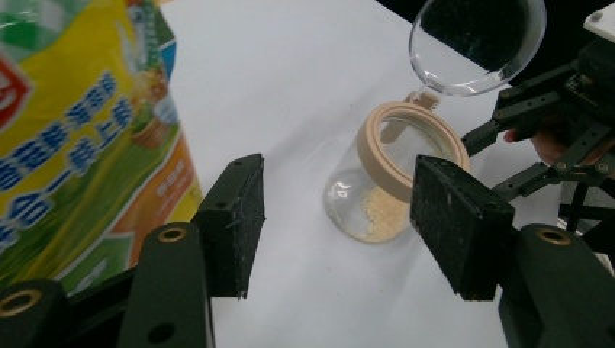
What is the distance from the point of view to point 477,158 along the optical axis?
0.37 m

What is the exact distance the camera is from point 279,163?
0.952ft

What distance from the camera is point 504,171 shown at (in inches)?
14.46

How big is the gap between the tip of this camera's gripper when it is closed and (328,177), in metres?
0.18

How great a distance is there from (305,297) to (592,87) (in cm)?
26.1

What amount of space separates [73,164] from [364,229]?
220 millimetres

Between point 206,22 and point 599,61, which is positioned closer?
point 599,61

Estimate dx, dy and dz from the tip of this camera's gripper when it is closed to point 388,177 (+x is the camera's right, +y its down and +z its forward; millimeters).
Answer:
(41, 0, 88)

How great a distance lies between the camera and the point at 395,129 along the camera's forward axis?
0.24m

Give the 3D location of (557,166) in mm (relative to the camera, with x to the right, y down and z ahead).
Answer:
(174, -6, 218)

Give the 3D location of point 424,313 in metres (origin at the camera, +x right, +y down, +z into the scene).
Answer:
(0.094, 0.113, 0.252)

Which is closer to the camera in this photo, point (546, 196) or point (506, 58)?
point (506, 58)

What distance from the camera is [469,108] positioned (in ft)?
1.36

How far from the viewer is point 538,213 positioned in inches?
13.65

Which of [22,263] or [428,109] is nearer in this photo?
[22,263]

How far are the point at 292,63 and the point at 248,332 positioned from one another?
284mm

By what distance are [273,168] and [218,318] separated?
0.13m

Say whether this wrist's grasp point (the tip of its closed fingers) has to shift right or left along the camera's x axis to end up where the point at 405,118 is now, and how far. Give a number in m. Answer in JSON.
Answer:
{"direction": "right", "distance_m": 0.064}

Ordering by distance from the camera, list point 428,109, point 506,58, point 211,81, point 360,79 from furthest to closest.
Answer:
point 360,79 → point 211,81 → point 428,109 → point 506,58

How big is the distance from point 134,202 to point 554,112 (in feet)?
0.99

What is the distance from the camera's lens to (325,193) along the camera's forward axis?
284 millimetres

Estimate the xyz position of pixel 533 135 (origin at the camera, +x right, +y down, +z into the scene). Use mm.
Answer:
(198, -34, 274)

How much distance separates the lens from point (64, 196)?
0.278ft

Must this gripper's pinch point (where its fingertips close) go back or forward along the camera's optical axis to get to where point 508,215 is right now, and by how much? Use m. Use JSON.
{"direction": "back", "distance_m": 0.046}

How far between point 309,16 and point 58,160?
41.2 centimetres

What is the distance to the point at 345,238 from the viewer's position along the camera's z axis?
26.8 centimetres

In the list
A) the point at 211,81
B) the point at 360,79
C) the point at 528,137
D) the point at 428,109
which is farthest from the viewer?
the point at 360,79
